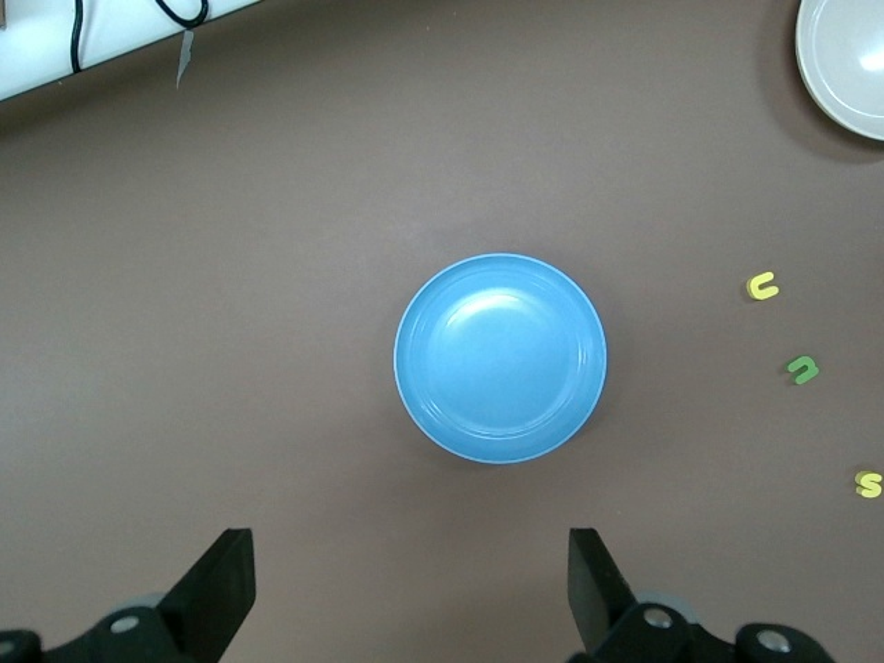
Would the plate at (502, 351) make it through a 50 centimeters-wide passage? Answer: yep
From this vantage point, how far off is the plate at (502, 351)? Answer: 519 millimeters
